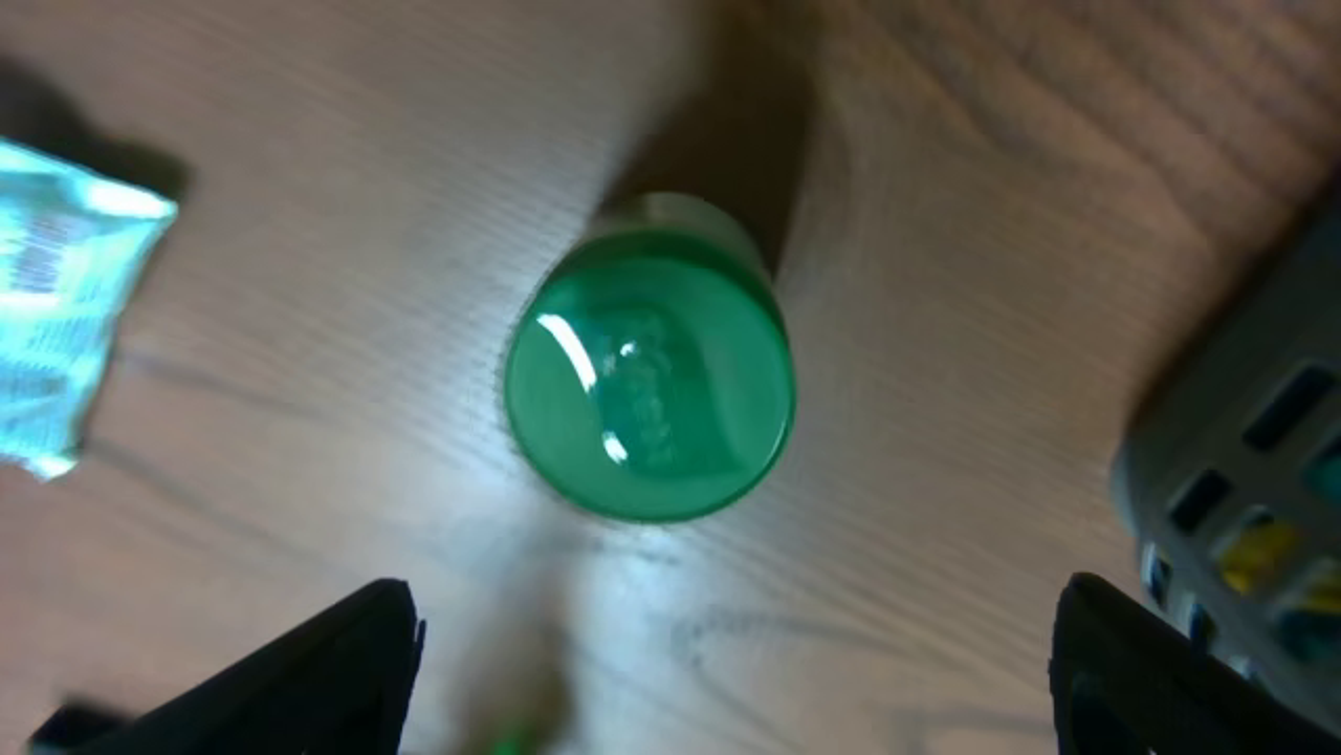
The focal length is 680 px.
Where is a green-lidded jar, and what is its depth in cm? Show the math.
Position in the image: (650, 380)
Opposite edges: (508, 413), (779, 318)
Span in the image = √((779 - 508)² + (413 - 318)²) = 287 px
True span ≈ 6.4 cm
Depth = focal length × true span / span in the image = 680 × 6.4 / 287 = 15.2 cm
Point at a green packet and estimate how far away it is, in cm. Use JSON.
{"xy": [86, 221], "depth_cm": 20.2}
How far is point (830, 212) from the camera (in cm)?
21.6
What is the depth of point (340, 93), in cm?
20.6
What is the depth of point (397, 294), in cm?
23.1
